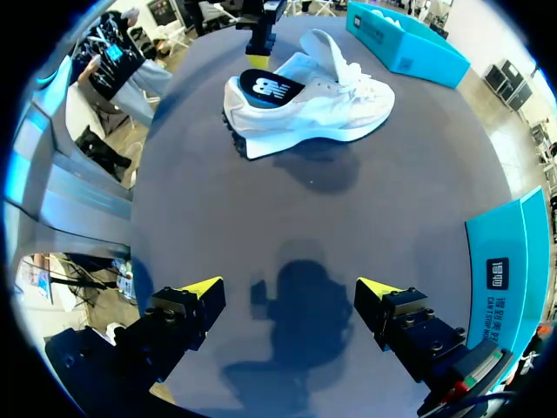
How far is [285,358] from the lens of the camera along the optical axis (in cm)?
20.4

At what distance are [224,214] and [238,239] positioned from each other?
0.04m

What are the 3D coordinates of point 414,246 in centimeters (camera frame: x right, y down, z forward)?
(18.7, 4.8, 22.9)

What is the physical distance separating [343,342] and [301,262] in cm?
13.6

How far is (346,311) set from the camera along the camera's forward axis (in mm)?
217

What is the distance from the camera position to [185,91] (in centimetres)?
34.7

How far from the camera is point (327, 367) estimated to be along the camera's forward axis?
19.6 cm

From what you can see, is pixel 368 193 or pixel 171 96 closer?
pixel 368 193

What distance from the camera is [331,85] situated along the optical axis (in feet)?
0.59

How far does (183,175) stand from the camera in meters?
0.28

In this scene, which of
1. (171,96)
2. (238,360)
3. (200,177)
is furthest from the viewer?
(171,96)

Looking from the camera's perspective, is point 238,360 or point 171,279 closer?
point 238,360

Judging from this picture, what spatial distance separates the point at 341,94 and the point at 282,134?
10.1cm

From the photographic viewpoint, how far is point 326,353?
7.98 inches

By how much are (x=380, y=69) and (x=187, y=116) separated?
0.49m

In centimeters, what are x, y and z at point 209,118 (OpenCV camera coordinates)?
(-16.4, -19.2, 30.8)

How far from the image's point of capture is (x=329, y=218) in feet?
0.81
